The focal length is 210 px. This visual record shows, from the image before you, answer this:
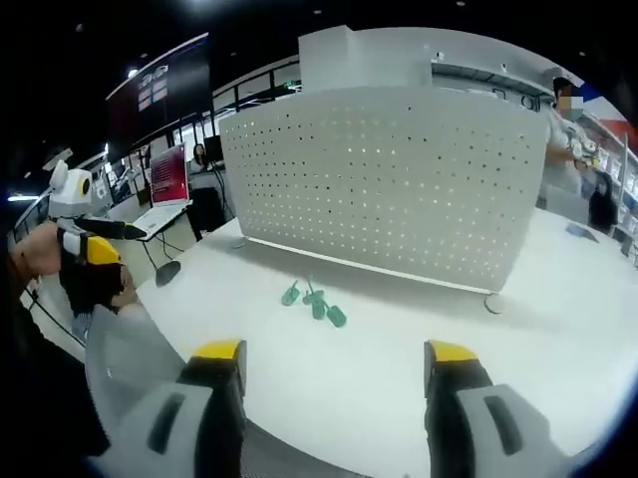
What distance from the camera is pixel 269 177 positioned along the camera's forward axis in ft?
1.512

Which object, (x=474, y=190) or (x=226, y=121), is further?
(x=226, y=121)

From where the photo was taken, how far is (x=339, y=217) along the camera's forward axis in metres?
0.433

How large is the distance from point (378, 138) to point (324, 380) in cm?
38.8

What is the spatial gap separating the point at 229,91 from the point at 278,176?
5.149 m

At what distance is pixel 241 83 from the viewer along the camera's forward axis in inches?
129.95

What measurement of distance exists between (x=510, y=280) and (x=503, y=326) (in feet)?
0.498

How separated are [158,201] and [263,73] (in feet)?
13.093

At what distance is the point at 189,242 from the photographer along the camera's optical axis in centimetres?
233.6

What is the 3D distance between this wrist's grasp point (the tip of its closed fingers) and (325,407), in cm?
19.2

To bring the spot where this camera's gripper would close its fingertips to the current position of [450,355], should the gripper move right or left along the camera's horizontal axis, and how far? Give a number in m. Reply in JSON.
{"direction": "right", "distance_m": 0.045}

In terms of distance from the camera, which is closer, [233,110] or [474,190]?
[474,190]

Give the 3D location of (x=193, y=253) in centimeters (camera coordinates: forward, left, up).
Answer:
(58.5, 45.3, -2.9)

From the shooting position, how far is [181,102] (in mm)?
461

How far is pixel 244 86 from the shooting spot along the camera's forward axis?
10.951ft

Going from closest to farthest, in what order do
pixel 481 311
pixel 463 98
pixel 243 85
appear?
pixel 463 98
pixel 481 311
pixel 243 85

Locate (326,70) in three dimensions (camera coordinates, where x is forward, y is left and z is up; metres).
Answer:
(2.102, 0.076, 2.333)

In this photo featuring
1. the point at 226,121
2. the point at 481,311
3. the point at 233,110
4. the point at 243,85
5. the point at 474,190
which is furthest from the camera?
the point at 233,110

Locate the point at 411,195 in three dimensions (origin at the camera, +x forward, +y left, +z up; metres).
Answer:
(0.342, -0.137, 0.085)

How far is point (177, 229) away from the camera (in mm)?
2756

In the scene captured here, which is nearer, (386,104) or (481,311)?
(386,104)

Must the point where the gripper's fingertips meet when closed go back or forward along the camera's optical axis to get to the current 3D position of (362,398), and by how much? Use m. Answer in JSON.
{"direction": "forward", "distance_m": 0.103}

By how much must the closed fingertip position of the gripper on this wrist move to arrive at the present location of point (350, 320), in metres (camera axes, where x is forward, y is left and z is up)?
(0.228, -0.021, -0.078)

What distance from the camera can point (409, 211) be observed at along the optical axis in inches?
14.15

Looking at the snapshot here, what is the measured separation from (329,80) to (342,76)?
183 mm

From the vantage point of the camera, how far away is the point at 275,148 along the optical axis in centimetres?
41.1

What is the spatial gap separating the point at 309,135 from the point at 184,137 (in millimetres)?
6116
